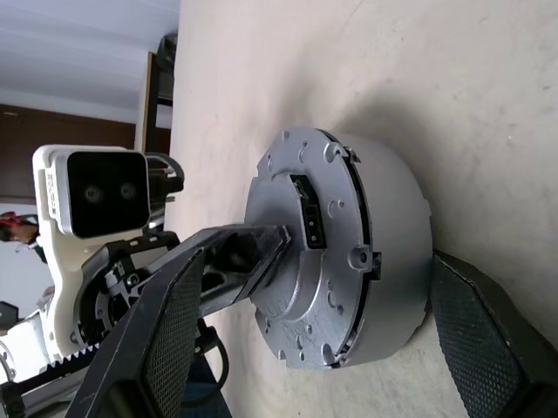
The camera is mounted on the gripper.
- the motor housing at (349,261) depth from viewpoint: 0.094 metres
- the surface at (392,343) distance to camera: 0.103 metres
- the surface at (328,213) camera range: 0.106 metres
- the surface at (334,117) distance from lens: 0.164 metres
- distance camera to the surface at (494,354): 0.067 metres
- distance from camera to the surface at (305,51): 0.195 metres
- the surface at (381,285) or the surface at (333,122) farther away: the surface at (333,122)
